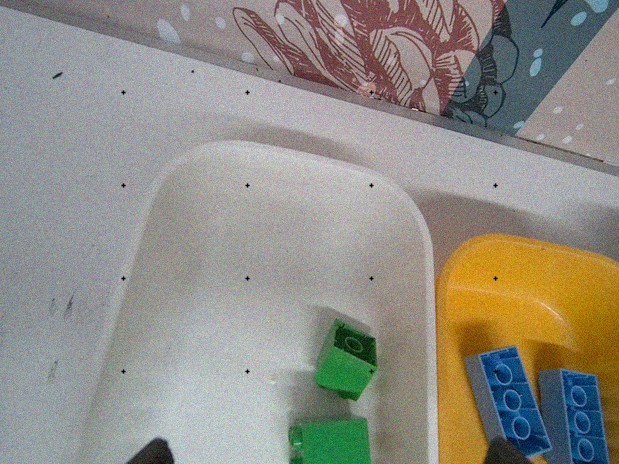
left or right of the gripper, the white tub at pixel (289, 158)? Left.
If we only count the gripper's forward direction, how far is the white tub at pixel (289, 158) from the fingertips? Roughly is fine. Approx. 6 inches.
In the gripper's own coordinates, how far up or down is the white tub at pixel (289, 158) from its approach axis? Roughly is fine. Up 2 inches.
